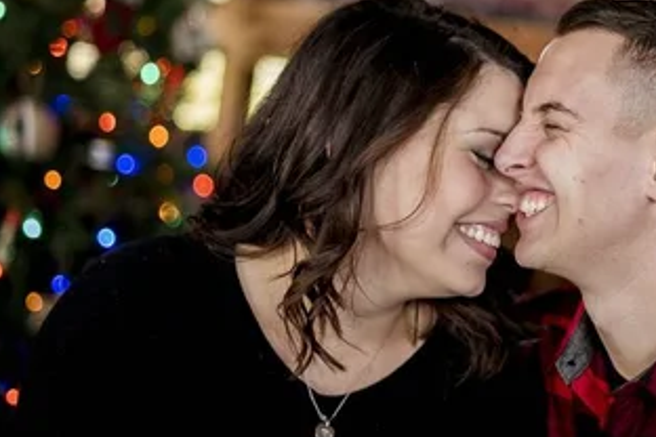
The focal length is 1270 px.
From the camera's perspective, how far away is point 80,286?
2322 mm

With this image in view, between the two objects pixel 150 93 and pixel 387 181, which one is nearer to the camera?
pixel 387 181

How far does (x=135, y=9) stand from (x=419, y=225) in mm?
1946

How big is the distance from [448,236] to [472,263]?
0.07 metres

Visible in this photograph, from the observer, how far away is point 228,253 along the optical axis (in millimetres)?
2411

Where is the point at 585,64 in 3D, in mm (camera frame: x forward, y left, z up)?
(2216, -456, 273)

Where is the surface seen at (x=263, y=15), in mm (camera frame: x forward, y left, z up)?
(6050, 305, 965)

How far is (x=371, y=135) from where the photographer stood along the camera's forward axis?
7.64 feet

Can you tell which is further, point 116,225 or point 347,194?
point 116,225

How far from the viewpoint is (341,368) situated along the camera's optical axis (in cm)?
236

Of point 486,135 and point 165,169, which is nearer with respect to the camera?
point 486,135

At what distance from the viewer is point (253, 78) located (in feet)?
21.8

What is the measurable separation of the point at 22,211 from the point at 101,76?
1.53 ft

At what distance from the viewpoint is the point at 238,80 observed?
6.21 meters

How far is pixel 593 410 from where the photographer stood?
2281 millimetres

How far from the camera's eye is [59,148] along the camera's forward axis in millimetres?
3889

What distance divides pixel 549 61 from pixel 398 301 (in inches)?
21.0

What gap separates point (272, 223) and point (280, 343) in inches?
9.0

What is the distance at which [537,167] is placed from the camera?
7.41 feet

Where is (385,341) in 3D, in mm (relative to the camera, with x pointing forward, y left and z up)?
(2467, -112, -237)

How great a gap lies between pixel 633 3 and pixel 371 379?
0.85 m
